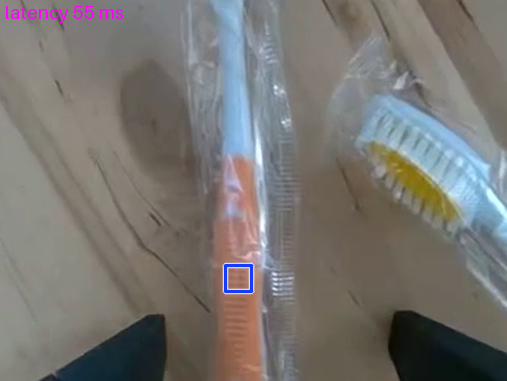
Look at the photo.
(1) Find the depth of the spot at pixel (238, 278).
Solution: 9 cm
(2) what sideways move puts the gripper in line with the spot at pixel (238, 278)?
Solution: 1 cm left
